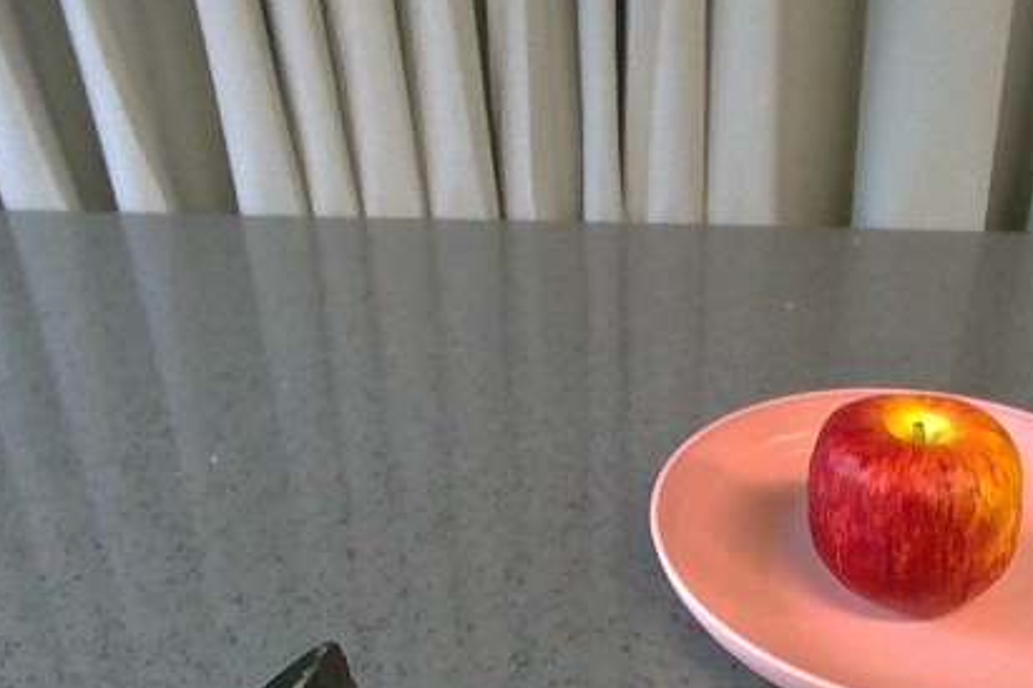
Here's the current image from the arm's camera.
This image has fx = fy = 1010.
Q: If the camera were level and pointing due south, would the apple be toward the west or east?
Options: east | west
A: west
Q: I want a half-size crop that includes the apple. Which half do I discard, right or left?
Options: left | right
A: left
